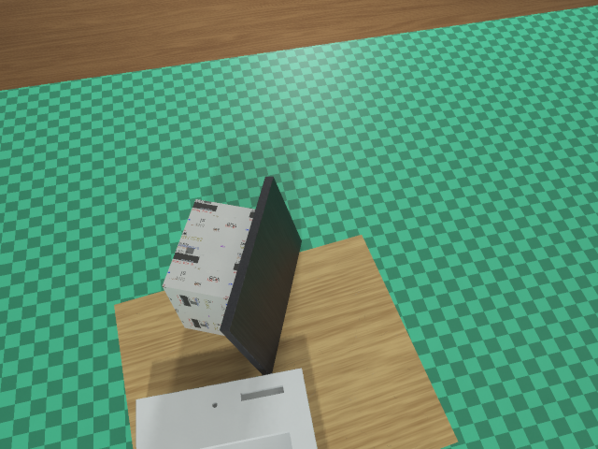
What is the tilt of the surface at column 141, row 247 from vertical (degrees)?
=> 90°.
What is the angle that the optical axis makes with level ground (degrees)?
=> 58°.
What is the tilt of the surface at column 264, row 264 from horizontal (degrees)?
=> 75°.
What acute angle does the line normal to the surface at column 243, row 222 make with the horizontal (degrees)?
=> 90°.
